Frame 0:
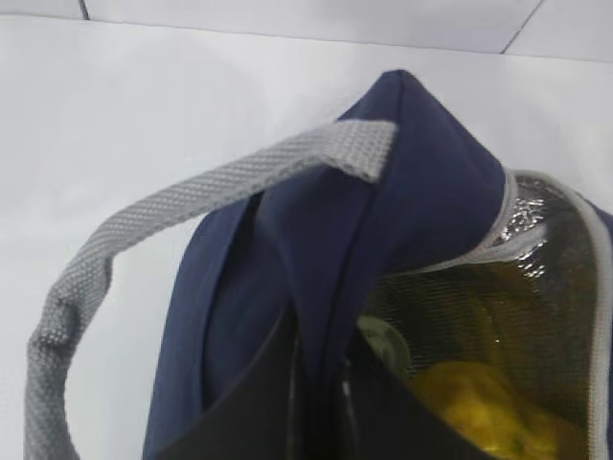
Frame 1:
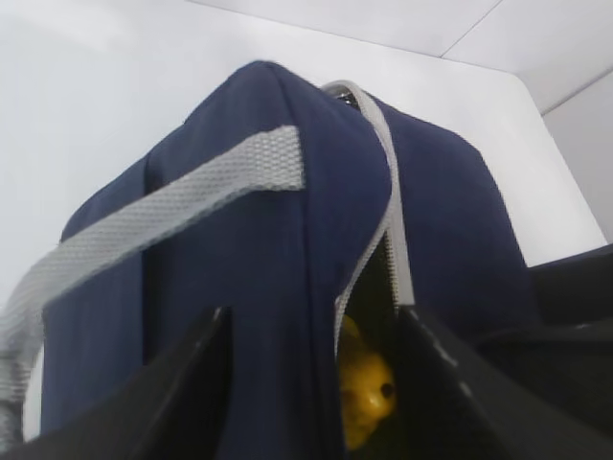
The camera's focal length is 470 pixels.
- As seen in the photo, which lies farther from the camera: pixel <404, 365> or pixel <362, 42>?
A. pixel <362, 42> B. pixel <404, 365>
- A
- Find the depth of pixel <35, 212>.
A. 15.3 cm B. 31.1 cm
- B
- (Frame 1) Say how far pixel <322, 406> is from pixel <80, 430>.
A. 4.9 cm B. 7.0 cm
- A
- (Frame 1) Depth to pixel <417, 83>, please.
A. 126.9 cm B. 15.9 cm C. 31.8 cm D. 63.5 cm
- D
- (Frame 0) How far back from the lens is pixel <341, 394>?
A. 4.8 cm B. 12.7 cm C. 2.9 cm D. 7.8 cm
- D
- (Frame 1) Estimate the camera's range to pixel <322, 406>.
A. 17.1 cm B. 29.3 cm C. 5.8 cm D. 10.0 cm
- D
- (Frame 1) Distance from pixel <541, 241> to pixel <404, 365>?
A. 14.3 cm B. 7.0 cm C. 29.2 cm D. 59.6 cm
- D
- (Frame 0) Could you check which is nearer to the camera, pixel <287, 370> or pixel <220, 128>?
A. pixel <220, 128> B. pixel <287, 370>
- B
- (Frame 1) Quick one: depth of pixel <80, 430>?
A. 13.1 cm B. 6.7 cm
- B
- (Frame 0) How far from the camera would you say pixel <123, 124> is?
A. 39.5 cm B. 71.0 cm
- A
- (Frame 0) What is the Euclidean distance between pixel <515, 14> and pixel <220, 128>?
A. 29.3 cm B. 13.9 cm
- A
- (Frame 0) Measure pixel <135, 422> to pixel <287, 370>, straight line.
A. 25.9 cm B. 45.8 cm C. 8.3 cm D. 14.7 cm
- A
